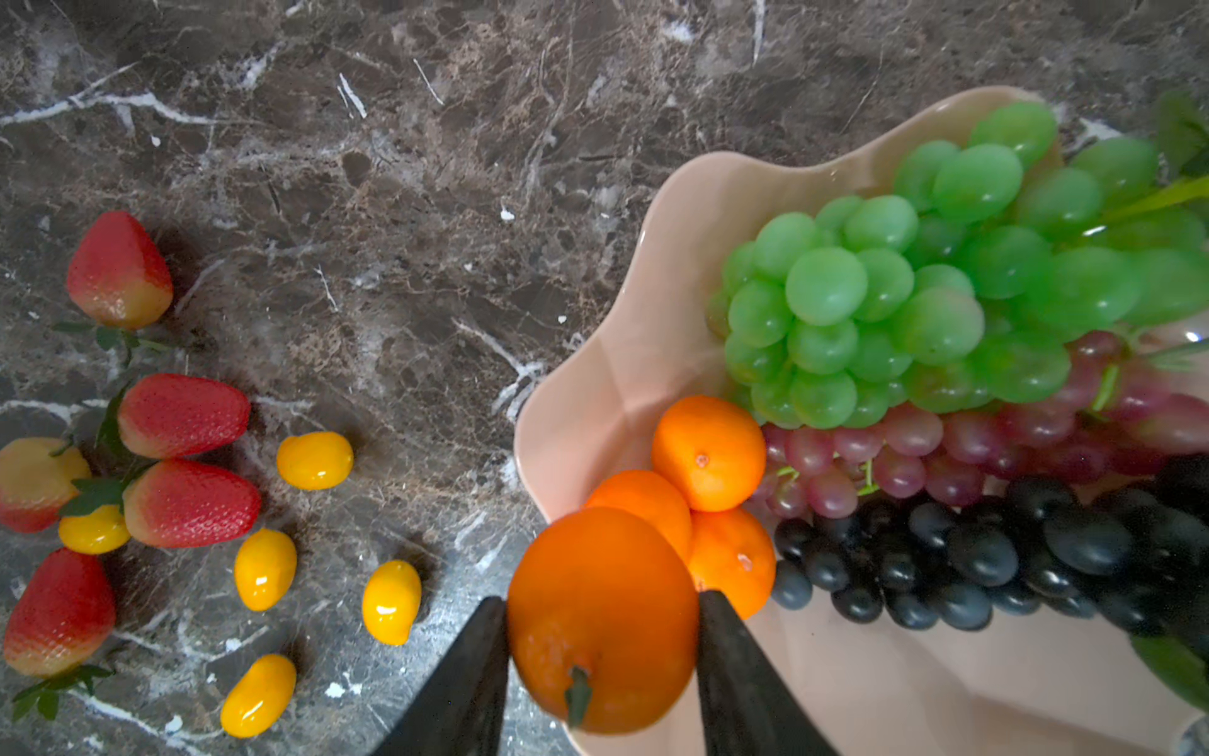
Rebuilding this photo as paper cutout layers, should the black grapes at column 980, row 549 be placed in front of the red strawberries? yes
Scanning this image left to right, as in English, would you reach the green grapes at column 883, row 294 after or before the centre? after
If the arm carries something sideways from the red strawberries to the black grapes at column 980, row 549, which direction does it move across the picture, right or left? right
Assuming x increases rightward, does the black grapes at column 980, row 549 have a larger x-coordinate than the image's centre pixel? yes
Pushing it toward the image centre, which direction does the red strawberries go: right or left? right
